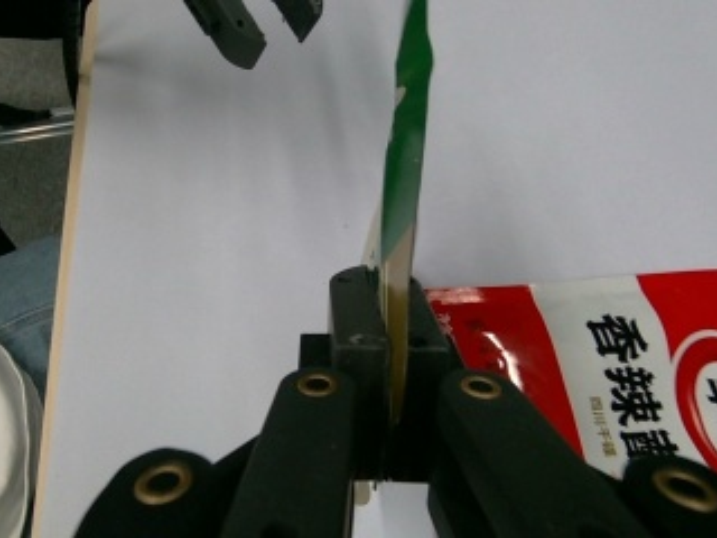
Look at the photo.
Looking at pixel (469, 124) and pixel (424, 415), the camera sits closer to pixel (424, 415).
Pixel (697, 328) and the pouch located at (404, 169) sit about 24.4 cm from each other.
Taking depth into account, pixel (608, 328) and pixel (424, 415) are 20.4 cm apart.
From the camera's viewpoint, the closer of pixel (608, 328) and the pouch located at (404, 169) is the pouch located at (404, 169).
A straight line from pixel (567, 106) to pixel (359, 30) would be 16.0 cm long.
